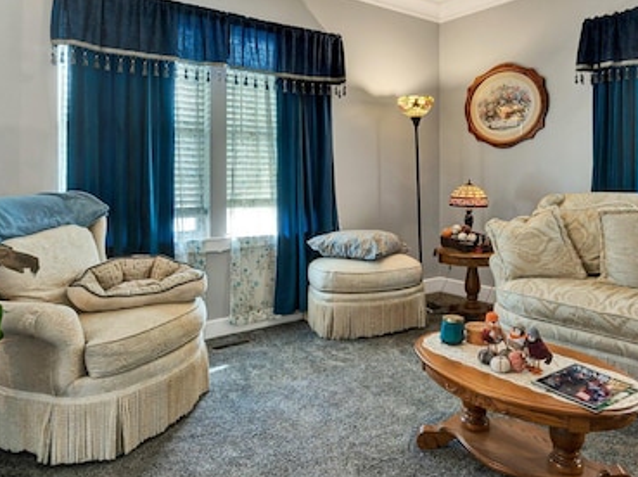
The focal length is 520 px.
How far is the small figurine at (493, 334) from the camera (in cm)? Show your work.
Edge pixels: (494, 311), (492, 352)
Real size ≈ 17.9 cm
Size in the image = √((494 − 492)² + (352 − 311)²) = 41 px
Distance = focal length × real size / size in the image = 520 × 17.9 / 41 = 227.0 cm
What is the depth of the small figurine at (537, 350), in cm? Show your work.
Edge pixels: (531, 328), (541, 370)
Real size ≈ 17.4 cm
Size in the image = √((541 − 531)² + (370 − 328)²) = 43 px
Distance = focal length × real size / size in the image = 520 × 17.4 / 43 = 210.4 cm
